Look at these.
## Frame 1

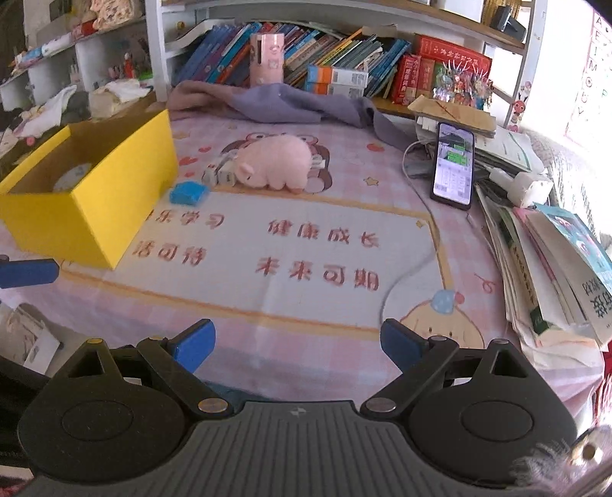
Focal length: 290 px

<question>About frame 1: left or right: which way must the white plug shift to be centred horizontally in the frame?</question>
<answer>left</answer>
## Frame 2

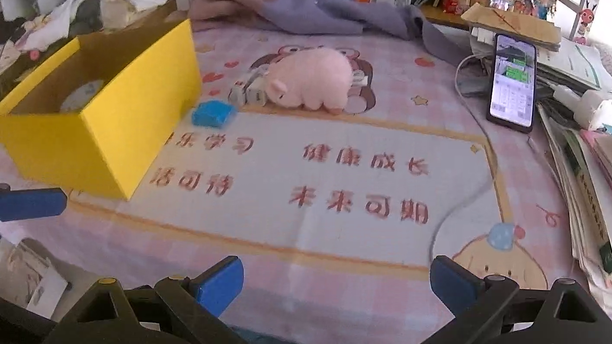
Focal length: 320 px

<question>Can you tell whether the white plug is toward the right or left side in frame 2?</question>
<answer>right</answer>
